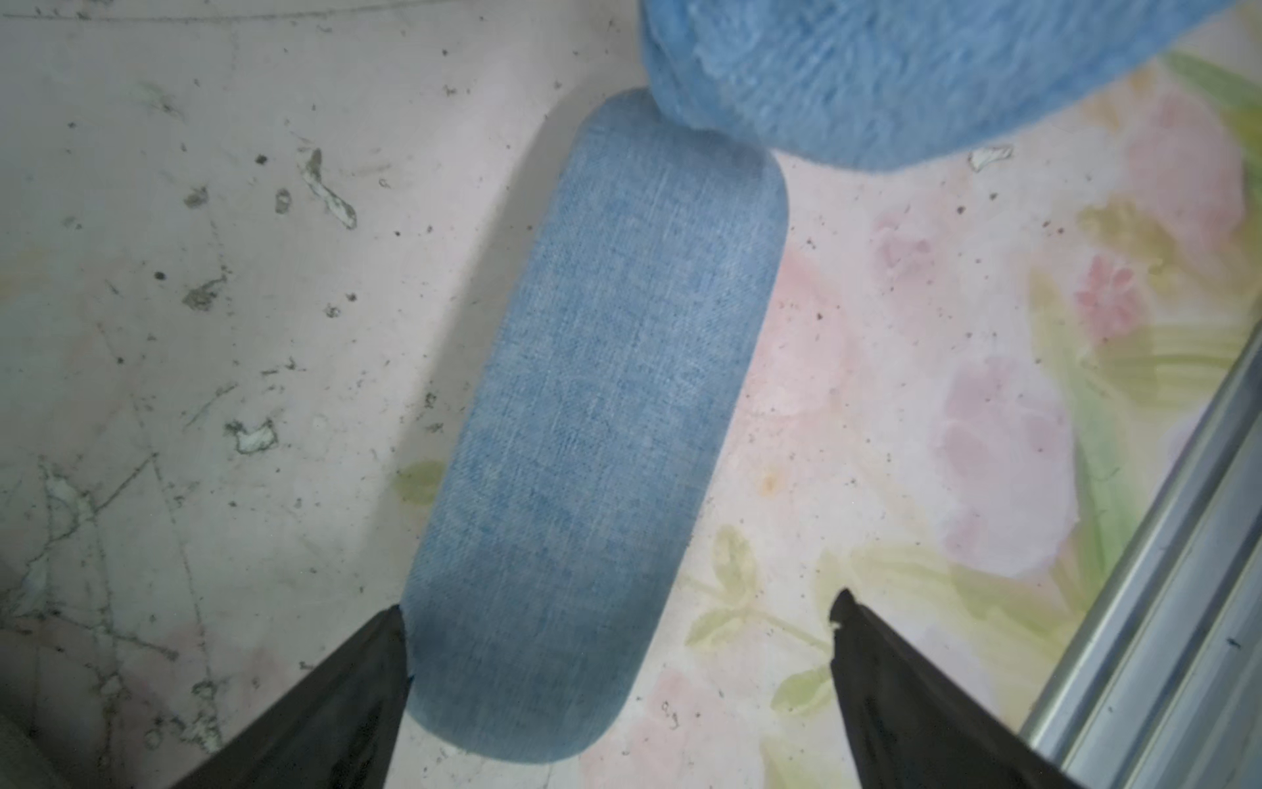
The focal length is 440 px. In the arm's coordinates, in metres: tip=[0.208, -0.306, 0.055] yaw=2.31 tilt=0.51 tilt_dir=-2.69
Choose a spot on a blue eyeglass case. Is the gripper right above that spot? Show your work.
Blue eyeglass case: pixel (600, 423)
Spot straight below the gripper: (618, 617)
Gap right in the picture ≈ -0.004 m
Gap up in the picture ≈ 0.043 m
Picture right, in the arm's axes = (cos(yaw), sin(yaw)) = (cos(2.31), sin(2.31)) = (-0.674, 0.739)
Picture up, in the arm's axes = (-sin(yaw), cos(yaw)) = (-0.739, -0.674)
Move = gap right * picture right + gap up * picture up = -0.004 * (-0.674, 0.739) + 0.043 * (-0.739, -0.674) = (-0.029, -0.032) m
Goal = tip + move = (0.208, -0.306) + (-0.029, -0.032) = (0.179, -0.338) m
Length of the move = sqrt((-0.029)^2 + (-0.032)^2) = 0.043 m
Lined up (within 0.02 m)? 0.043 >= 0.02, so no
